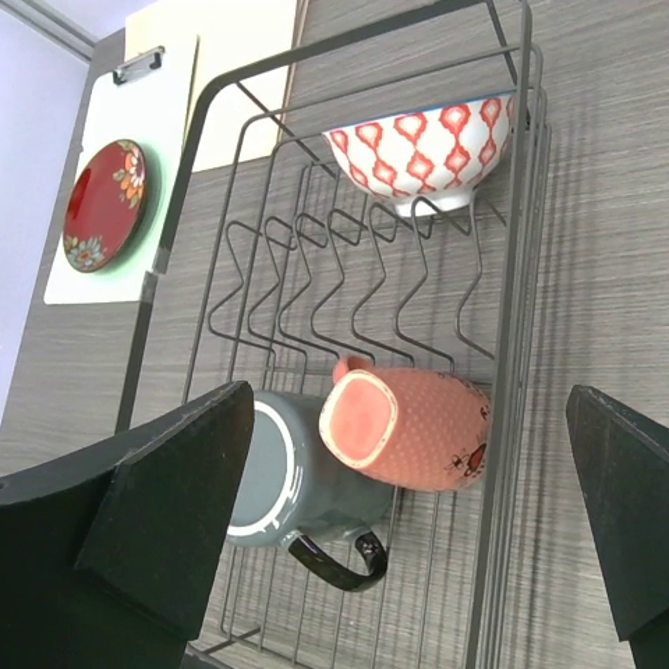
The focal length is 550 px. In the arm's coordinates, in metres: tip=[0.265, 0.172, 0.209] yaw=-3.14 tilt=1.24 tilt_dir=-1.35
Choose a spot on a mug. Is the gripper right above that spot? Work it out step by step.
Mug: at (404, 425)
Going straight down, the gripper lands at: (593, 455)
Gap right in the picture ~ -0.057 m
Gap up in the picture ~ 0.008 m
Picture right, in the arm's axes = (cos(yaw), sin(yaw)) = (cos(-3.14), sin(-3.14)) = (-1.000, -0.002)
Picture up, in the arm's axes = (-sin(yaw), cos(yaw)) = (0.002, -1.000)
Move = gap right * picture right + gap up * picture up = -0.057 * (-1.000, -0.002) + 0.008 * (0.002, -1.000) = (0.057, -0.008) m
New position = tip + move = (0.265, 0.172) + (0.057, -0.008) = (0.322, 0.164) m
Distance to move = sqrt(0.057**2 + (-0.008)**2) = 0.058 m
Lined up (within 0.02 m)? 0.058 >= 0.02, so no
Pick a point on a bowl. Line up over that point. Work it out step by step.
Bowl: at (435, 152)
Going straight down, the gripper lands at: (593, 455)
Gap right in the picture ~ -0.041 m
Gap up in the picture ~ 0.149 m
Picture right, in the arm's axes = (cos(yaw), sin(yaw)) = (cos(-3.14), sin(-3.14)) = (-1.000, -0.002)
Picture up, in the arm's axes = (-sin(yaw), cos(yaw)) = (0.002, -1.000)
Move = gap right * picture right + gap up * picture up = -0.041 * (-1.000, -0.002) + 0.149 * (0.002, -1.000) = (0.041, -0.149) m
New position = tip + move = (0.265, 0.172) + (0.041, -0.149) = (0.306, 0.023) m
Distance to move = sqrt(0.041**2 + (-0.149)**2) = 0.155 m
Lined up to begin with (within 0.02 m)? 0.155 >= 0.02, so no
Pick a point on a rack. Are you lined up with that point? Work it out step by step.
Rack: at (321, 275)
Going straight down, the gripper lands at: (593, 455)
Gap right in the picture ~ -0.202 m
Gap up in the picture ~ 0.150 m
Picture right, in the arm's axes = (cos(yaw), sin(yaw)) = (cos(-3.14), sin(-3.14)) = (-1.000, -0.002)
Picture up, in the arm's axes = (-sin(yaw), cos(yaw)) = (0.002, -1.000)
Move = gap right * picture right + gap up * picture up = -0.202 * (-1.000, -0.002) + 0.150 * (0.002, -1.000) = (0.202, -0.150) m
New position = tip + move = (0.265, 0.172) + (0.202, -0.150) = (0.467, 0.022) m
Distance to move = sqrt(0.202**2 + (-0.150)**2) = 0.252 m
Lined up (within 0.02 m)? 0.252 >= 0.02, so no
